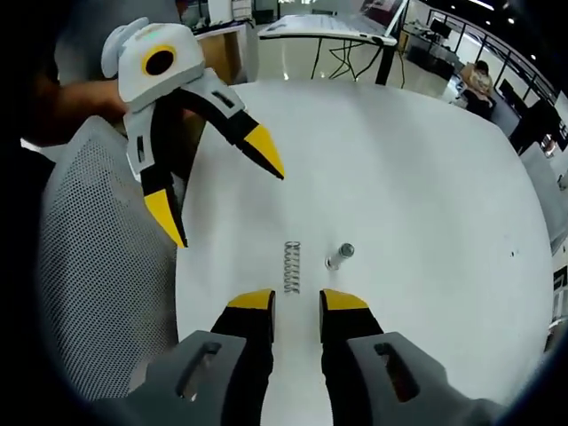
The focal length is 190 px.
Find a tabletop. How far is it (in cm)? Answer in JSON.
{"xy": [399, 177], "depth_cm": 23.5}
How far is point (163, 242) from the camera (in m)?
0.200
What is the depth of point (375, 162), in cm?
24.7
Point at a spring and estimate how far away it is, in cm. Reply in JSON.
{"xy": [292, 264], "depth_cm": 18.5}
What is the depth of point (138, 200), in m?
0.176
